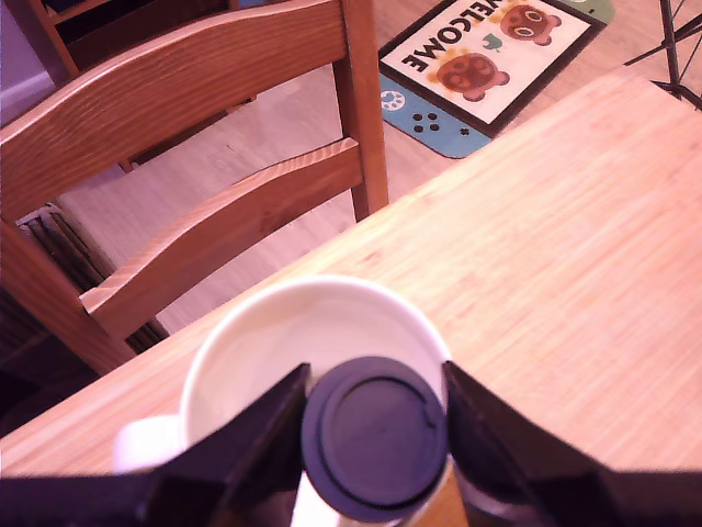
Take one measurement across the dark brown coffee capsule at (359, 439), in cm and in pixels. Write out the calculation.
Real size ≈ 3.2 cm
Edges: (301, 439), (446, 439)
Size in the image = 446 - 301 = 145 px
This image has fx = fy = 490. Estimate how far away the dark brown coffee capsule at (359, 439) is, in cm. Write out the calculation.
Distance = focal length * real size / size in the image = 490 * 3.2 / 145 = 10.8 cm
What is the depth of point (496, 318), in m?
0.243
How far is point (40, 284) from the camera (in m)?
0.341
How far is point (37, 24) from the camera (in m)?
0.896
